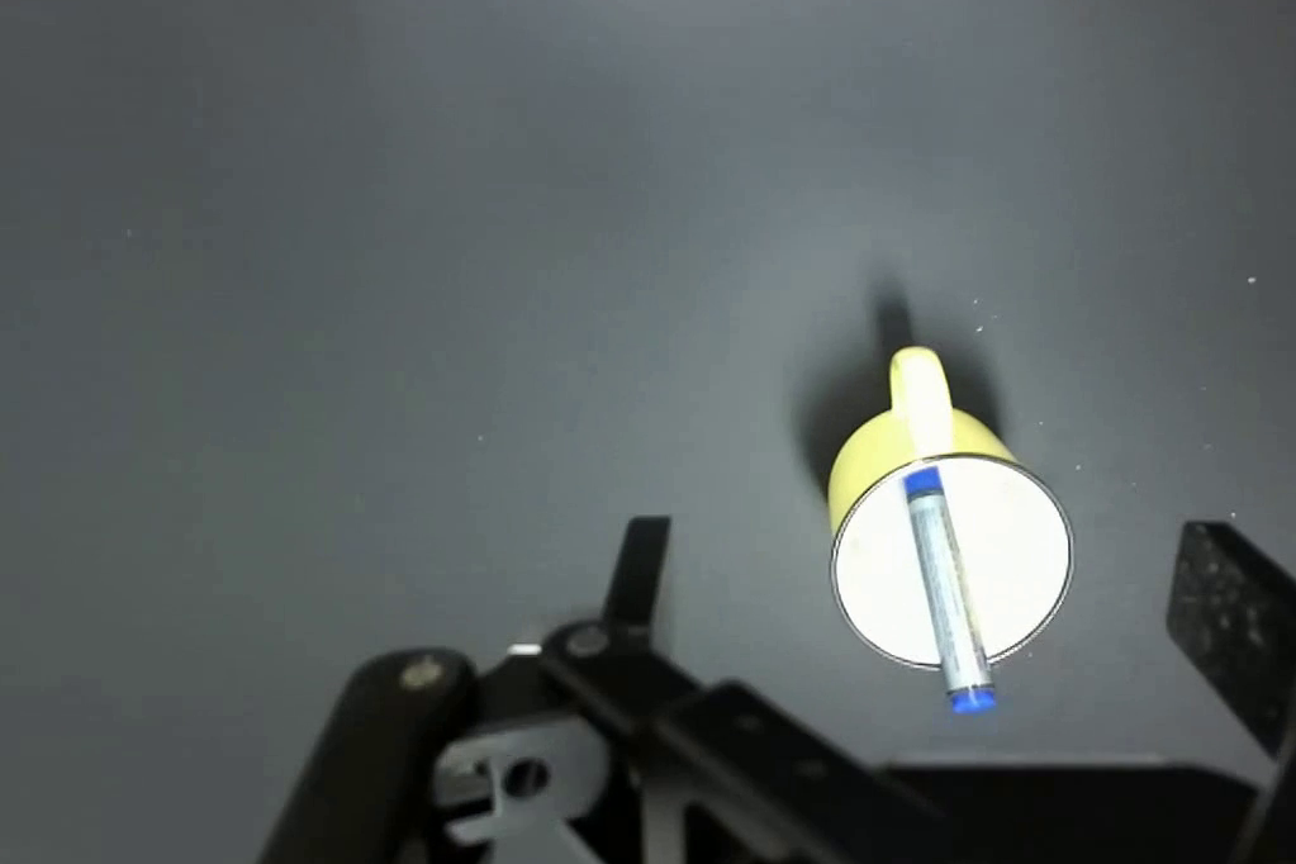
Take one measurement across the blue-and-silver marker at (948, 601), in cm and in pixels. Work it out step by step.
True size ≈ 9.8 cm
Edges: (916, 471), (976, 712)
Size in the image = √((976 − 916)² + (712 − 471)²) = 248 px
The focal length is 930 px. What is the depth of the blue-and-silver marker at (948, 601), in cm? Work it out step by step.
Depth = focal length × true size ÷ size in the image = 930 × 9.8 ÷ 248 = 36.8 cm
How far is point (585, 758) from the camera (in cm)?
11.4
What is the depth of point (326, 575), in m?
0.47
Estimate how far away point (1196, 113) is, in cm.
39.8
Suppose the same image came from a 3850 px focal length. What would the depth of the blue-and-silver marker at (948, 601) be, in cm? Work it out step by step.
Depth = focal length × true size ÷ size in the image = 3850 × 9.8 ÷ 248 = 152.1 cm
